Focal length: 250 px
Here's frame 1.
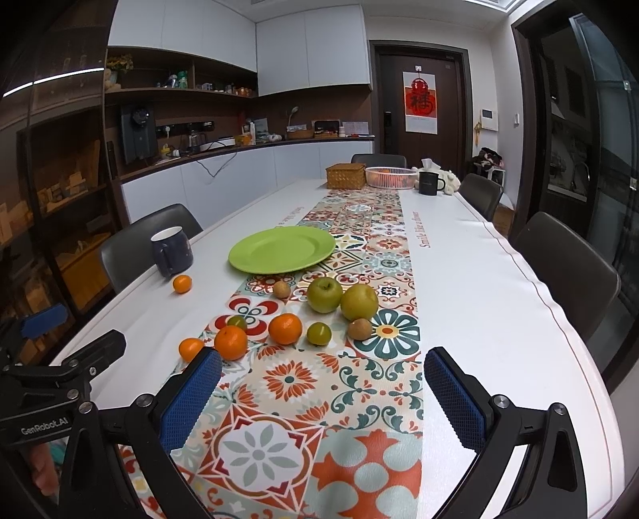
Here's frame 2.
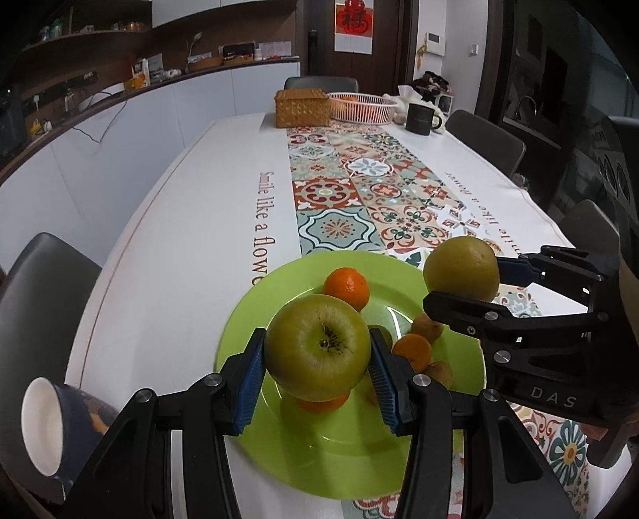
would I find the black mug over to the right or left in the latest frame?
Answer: right
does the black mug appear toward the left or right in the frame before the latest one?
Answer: left
